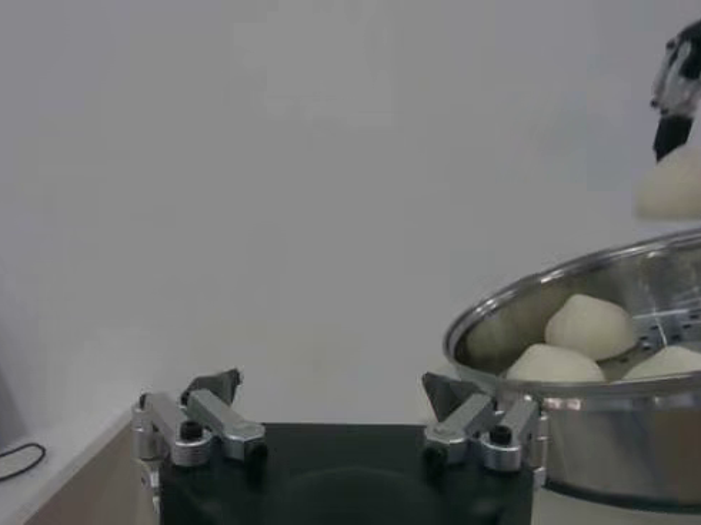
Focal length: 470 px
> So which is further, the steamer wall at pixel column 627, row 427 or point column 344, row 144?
Point column 344, row 144
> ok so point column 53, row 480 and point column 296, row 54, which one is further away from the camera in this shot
Point column 296, row 54
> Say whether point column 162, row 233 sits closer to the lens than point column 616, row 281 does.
No
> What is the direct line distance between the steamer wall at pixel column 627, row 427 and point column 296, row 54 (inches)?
About 23 inches
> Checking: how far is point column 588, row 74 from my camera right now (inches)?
About 25 inches
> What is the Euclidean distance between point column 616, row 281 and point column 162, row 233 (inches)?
About 22 inches
